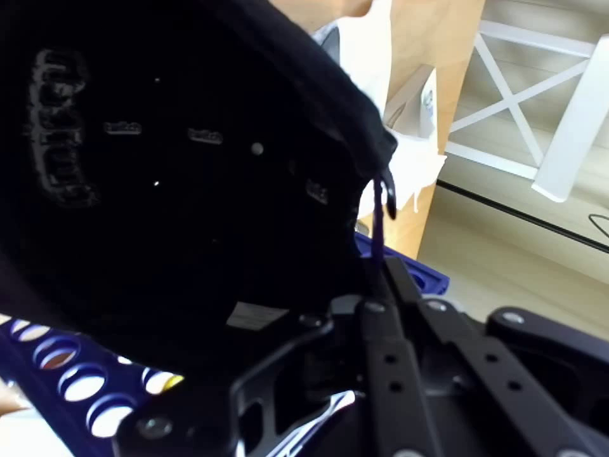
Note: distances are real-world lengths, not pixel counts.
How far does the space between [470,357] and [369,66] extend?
1.678ft

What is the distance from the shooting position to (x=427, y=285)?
34.2cm

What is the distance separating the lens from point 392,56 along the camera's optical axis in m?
0.604

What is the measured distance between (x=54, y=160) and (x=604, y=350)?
24.1 cm

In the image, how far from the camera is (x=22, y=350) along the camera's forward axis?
0.286 m

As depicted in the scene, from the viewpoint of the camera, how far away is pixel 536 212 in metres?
1.402

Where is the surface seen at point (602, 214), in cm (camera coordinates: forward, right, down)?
(131.9, 83.5, -4.0)

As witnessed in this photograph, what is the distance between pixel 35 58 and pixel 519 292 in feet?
4.718

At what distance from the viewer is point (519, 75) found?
1.293m

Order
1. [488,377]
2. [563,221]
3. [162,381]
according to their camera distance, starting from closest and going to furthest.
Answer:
[488,377] → [162,381] → [563,221]

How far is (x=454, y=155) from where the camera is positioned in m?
1.447

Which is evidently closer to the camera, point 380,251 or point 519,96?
point 380,251

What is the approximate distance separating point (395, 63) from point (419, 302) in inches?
21.39

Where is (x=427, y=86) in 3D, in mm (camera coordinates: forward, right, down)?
(663, 173, -202)

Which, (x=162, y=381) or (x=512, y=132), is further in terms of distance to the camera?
(x=512, y=132)

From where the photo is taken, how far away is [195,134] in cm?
24.7

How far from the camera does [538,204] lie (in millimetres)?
1391

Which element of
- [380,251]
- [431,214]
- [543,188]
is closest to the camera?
[380,251]

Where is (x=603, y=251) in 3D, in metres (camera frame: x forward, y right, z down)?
(1.352, 0.858, 0.067)

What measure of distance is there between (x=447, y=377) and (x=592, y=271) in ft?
5.076

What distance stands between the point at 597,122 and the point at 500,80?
25.7cm

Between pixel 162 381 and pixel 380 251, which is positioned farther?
pixel 162 381

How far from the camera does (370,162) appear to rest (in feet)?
0.482
